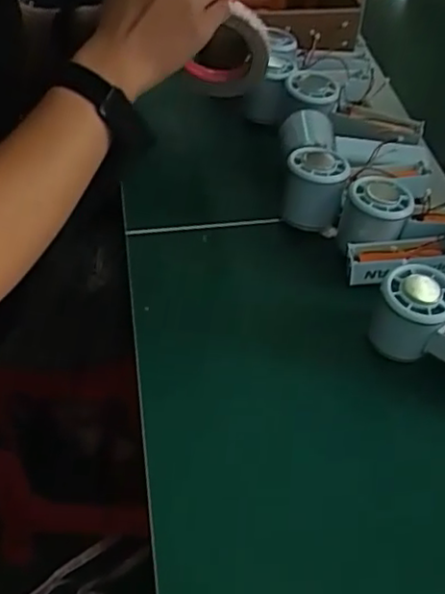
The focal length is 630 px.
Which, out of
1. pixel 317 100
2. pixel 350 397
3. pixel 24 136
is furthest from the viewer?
pixel 317 100

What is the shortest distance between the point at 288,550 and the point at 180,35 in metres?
0.446

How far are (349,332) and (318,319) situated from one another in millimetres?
29

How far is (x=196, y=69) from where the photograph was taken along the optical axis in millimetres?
683

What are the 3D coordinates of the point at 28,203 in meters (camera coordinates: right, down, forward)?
(-0.139, -0.066, 0.473)

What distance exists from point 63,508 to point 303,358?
592mm

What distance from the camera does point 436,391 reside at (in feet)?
1.633

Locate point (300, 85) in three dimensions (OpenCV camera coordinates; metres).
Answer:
(0.083, -0.220, 0.698)

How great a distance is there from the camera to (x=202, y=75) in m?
0.689

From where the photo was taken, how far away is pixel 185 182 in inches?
31.77

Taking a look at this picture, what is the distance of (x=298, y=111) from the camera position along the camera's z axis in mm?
673

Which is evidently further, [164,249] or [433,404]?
[164,249]

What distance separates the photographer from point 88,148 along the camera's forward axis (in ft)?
1.612

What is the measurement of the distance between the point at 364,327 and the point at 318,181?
0.466 feet

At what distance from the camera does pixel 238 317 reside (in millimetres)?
560

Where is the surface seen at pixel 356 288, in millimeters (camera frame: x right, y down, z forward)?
(118, -6, 558)

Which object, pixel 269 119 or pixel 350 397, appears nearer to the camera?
pixel 350 397

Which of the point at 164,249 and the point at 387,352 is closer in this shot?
the point at 387,352

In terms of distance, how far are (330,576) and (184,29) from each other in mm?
480

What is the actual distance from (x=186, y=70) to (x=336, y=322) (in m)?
0.317

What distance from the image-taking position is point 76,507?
3.127ft

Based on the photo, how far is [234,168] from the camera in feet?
2.580

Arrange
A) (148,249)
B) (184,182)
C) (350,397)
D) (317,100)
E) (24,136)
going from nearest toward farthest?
(24,136) → (350,397) → (148,249) → (317,100) → (184,182)
